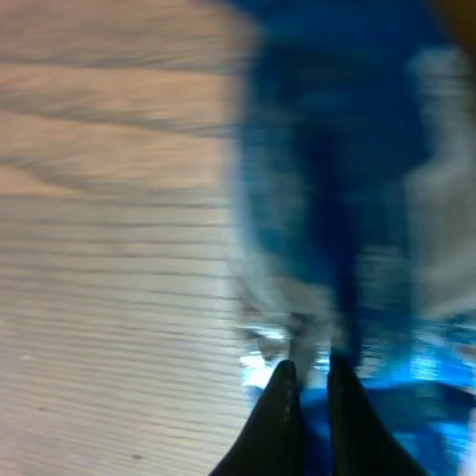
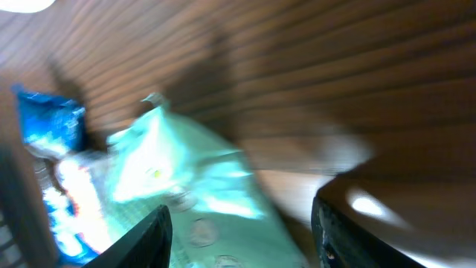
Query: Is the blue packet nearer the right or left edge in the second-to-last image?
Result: right
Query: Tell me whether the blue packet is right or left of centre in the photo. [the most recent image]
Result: left
